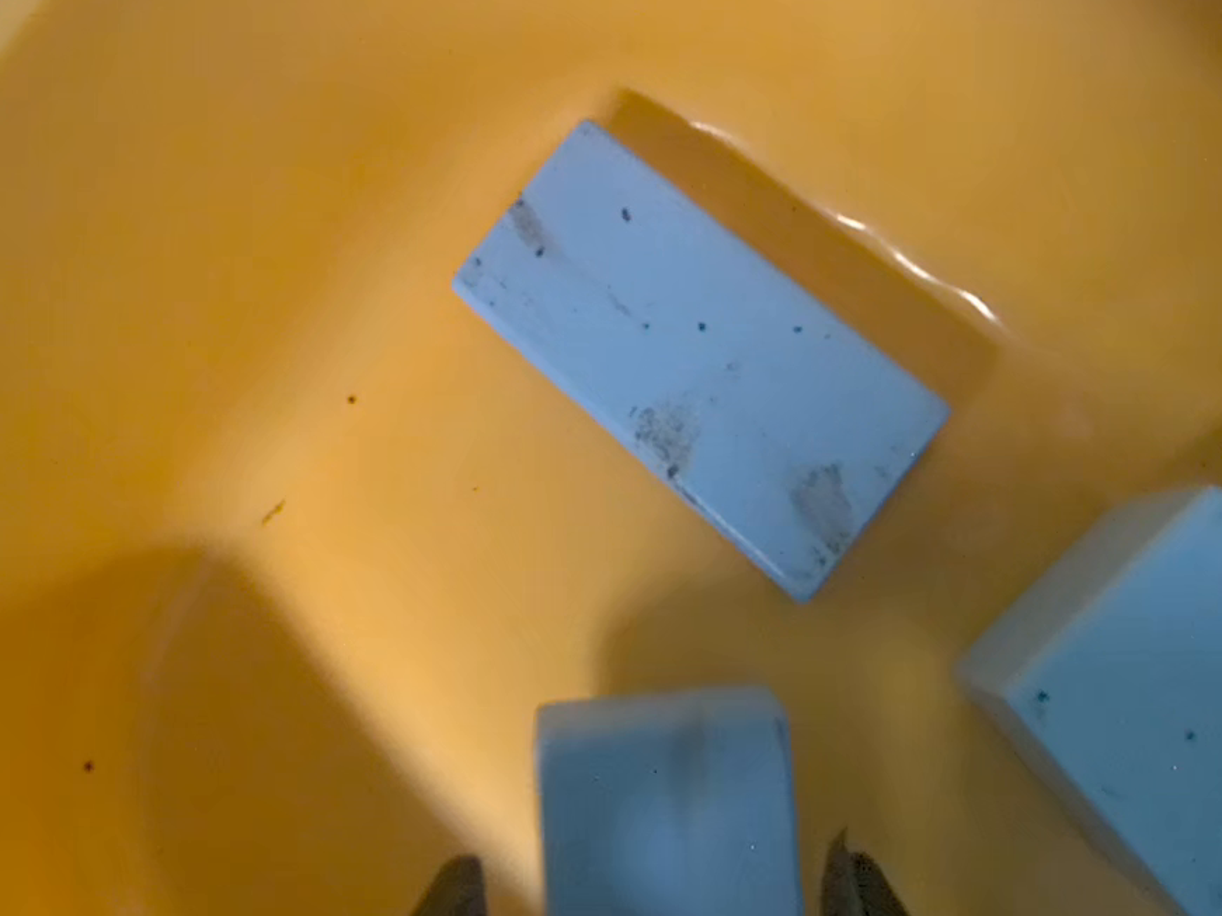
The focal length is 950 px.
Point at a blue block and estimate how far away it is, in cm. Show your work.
Pixel: (747, 394)
Edge pixels: (511, 207), (878, 507)
Span in pixels = sqrt((878 - 511)^2 + (507 - 207)^2) = 474 px
Real span ≈ 5.6 cm
Distance from the camera = focal length * real span / span in pixels = 950 * 5.6 / 474 = 11.2 cm
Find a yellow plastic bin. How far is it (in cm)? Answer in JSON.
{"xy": [83, 594], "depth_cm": 13.2}
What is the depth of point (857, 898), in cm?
8.6
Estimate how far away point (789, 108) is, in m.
0.129
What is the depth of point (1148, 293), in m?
0.114
